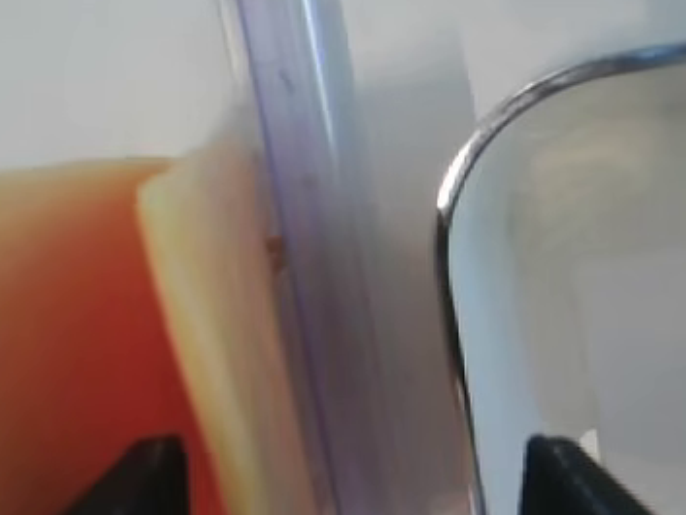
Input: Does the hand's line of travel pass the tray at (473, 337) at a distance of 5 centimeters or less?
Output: Yes
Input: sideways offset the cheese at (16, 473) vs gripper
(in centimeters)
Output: Left by 3.8 centimeters
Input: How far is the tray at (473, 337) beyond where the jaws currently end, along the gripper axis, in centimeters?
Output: 5.6 centimeters
